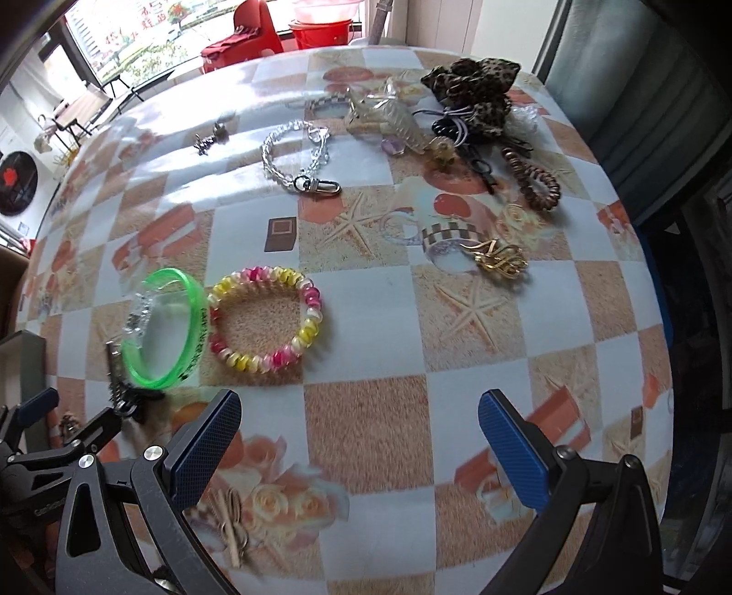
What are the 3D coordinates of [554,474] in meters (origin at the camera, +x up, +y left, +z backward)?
(-0.046, -0.056, -0.055)

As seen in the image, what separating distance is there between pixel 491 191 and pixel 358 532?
0.801 ft

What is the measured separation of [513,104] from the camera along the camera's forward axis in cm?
21.8

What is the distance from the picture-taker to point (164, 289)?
165 mm

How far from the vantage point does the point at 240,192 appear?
18.5 centimetres

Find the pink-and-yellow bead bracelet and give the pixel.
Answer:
(265, 317)

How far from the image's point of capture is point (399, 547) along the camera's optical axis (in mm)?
118

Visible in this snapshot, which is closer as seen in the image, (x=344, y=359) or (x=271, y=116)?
(x=344, y=359)

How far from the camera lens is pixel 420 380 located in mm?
147

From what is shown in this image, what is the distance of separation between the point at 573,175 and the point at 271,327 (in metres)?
0.30

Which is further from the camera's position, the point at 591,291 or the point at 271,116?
the point at 271,116

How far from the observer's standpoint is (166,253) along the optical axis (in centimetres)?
17.3

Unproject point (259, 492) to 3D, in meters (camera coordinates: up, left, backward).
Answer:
(-0.102, 0.056, -0.129)

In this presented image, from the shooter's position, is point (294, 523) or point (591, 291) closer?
point (294, 523)

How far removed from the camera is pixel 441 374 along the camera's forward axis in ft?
0.48

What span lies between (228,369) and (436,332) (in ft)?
0.40

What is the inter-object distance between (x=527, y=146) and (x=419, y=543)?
320 mm

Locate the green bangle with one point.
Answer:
[165,330]

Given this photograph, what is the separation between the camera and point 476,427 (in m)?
0.14
